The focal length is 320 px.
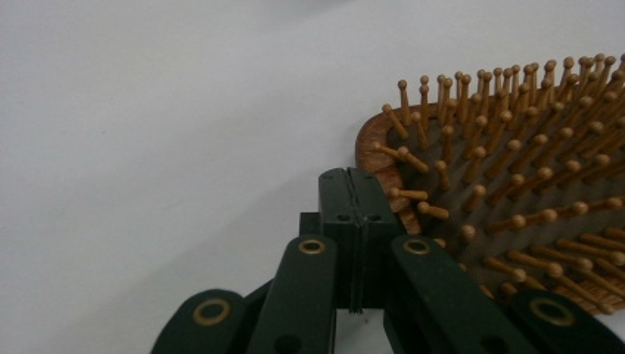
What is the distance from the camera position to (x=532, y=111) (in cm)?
9.9

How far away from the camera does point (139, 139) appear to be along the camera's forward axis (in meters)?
0.131

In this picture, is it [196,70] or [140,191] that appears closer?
[140,191]

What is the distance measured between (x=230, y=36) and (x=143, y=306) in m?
0.133

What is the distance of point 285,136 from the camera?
0.135m

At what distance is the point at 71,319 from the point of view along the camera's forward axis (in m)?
0.097

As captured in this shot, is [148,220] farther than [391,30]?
No

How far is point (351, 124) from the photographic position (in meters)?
0.140

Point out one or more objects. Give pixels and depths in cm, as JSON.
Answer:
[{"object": "hairbrush", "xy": [516, 192], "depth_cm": 9.4}]

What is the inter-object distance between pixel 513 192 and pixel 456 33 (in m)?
0.118

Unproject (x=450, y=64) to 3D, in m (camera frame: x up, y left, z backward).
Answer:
(0.058, -0.070, -0.163)

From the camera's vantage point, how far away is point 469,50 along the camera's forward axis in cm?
16.8

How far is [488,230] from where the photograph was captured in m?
0.090

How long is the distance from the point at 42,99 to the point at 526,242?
0.194 metres

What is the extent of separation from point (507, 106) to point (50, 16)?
221 millimetres

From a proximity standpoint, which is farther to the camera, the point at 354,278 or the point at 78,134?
the point at 78,134

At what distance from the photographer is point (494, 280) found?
86 millimetres

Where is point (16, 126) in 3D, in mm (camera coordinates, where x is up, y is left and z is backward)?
(21, 124, -132)
